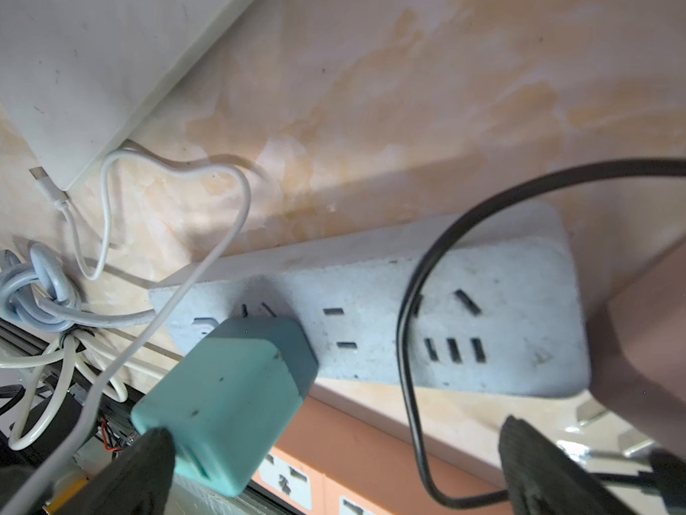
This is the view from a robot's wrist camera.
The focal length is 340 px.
does point (648, 393) sit closer to the lens than point (306, 382) does

Yes

Depth to point (23, 213), please. (Unit: m)

0.259

Of point (229, 401) and point (281, 153), which one is farther from the camera?

point (281, 153)

What's the distance to point (512, 108) from the camera position? (Unit: m)

0.090

